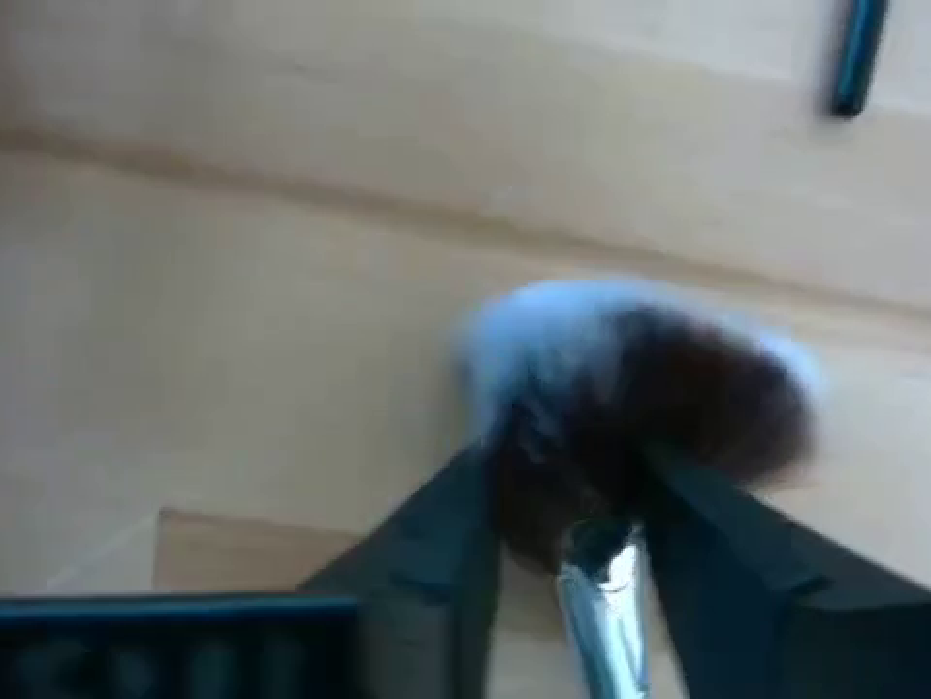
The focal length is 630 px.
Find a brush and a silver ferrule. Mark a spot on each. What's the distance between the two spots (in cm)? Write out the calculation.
Brush: at (613, 369), depth: about 9.0 cm
Silver ferrule: at (600, 593), depth: about 9.2 cm
Offset in the image plane: about 3.3 cm
Depth offset = 9.2 - 9.0 = 0.2 cm
Straight-line distance = sqrt(offset in the image plane^2 + depth offset^2) = sqrt(3.3^2 + 0.2^2) = 3.3 cm
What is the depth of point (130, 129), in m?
0.089
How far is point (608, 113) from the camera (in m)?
0.091
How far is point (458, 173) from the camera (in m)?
0.092
